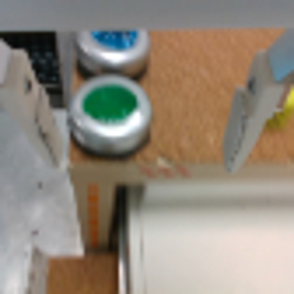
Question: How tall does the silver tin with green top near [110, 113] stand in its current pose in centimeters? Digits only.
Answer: 3.9

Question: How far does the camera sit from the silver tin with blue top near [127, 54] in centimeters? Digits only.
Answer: 32.6

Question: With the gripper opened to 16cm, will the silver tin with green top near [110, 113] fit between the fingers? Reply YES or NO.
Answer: YES

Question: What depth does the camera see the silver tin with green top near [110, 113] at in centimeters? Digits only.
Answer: 28.9

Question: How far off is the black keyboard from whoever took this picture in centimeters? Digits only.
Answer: 195.1

